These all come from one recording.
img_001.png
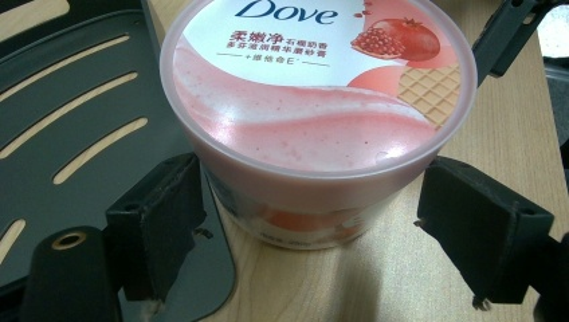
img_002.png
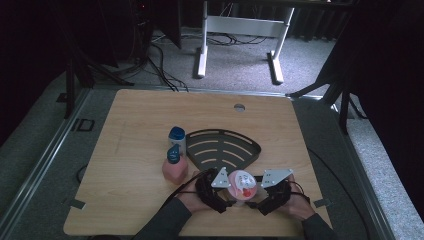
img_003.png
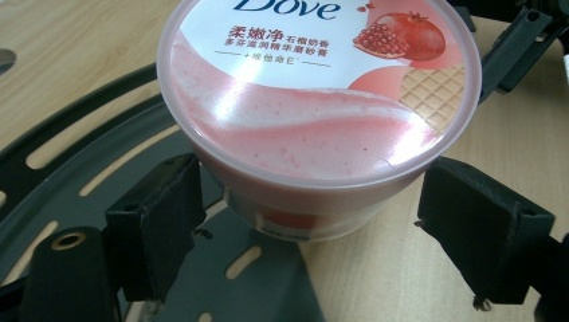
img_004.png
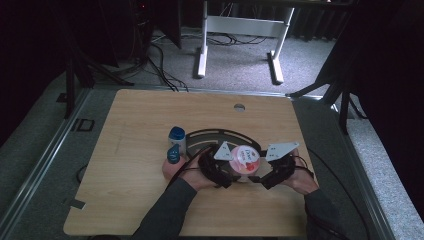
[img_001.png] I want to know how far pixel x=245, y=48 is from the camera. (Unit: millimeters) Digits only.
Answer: 76
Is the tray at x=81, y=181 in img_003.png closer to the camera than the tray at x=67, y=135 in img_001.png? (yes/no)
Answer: no
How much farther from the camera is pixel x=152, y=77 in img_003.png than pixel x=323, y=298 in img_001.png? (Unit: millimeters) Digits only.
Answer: 97
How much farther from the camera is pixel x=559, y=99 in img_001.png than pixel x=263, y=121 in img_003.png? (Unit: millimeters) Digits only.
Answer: 689
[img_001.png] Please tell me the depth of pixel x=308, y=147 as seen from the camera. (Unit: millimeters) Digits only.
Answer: 64
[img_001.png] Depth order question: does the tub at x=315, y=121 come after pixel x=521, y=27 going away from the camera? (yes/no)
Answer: no
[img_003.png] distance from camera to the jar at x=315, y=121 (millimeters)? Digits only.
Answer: 67
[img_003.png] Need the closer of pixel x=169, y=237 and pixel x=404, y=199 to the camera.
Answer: pixel x=169, y=237
